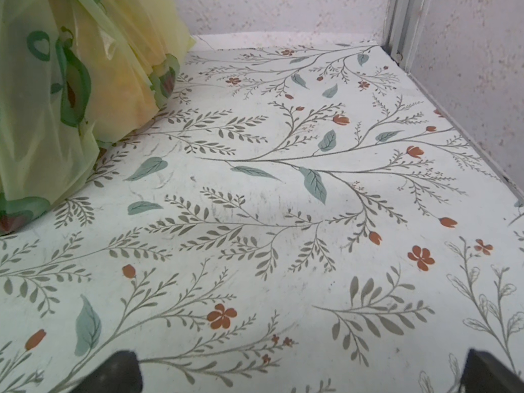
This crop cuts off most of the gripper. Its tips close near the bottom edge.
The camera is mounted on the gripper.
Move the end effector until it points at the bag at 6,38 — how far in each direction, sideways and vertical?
0.149 m to the left and 0.072 m up in the end effector's frame.
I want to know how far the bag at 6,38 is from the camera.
The camera is 0.168 m from the bag at 6,38.
